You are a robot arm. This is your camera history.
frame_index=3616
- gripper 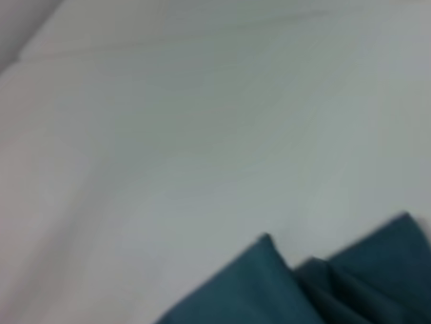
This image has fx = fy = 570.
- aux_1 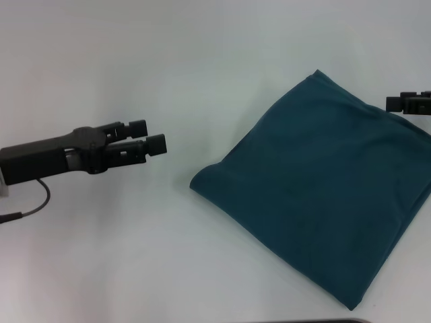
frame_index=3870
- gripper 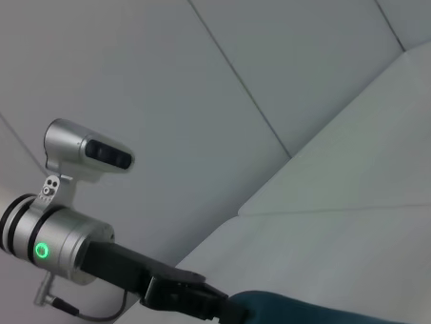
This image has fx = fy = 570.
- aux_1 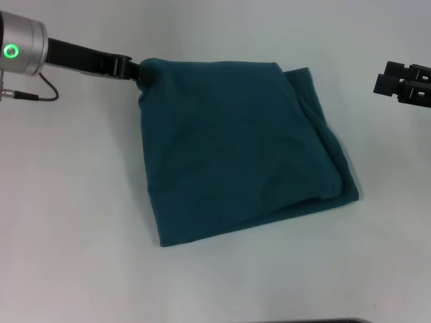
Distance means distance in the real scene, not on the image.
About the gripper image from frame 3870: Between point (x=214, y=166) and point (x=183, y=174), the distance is 0.06 m.
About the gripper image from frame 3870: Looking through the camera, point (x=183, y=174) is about 1.06 m away.
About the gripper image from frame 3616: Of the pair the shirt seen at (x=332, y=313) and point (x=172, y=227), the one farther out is point (x=172, y=227).
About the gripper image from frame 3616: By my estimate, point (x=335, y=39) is 0.48 m from the camera.
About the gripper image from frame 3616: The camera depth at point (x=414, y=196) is 0.34 m.
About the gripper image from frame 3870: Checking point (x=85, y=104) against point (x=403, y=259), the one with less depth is point (x=403, y=259).
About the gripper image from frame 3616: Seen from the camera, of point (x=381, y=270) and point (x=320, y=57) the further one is point (x=320, y=57).
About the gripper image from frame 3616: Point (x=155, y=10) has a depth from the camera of 0.75 m.
